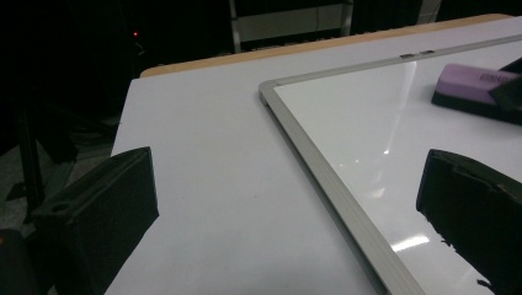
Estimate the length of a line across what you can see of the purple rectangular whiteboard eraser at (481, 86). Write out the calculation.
Physical size: about 4.4 cm
Edges: (476, 113), (486, 69)
Apparent size = sqrt((486 - 476)^2 + (113 - 69)^2) = 45 px
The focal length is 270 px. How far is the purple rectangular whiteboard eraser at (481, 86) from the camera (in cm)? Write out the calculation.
Distance from the camera = focal length * physical size / apparent size = 270 * 4.4 / 45 = 26.4 cm
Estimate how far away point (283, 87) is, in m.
0.319
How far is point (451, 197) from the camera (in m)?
0.075
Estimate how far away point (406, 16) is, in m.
1.818
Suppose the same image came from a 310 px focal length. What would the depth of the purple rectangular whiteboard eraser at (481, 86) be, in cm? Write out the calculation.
Distance from the camera = focal length * physical size / apparent size = 310 * 4.4 / 45 = 30.3 cm
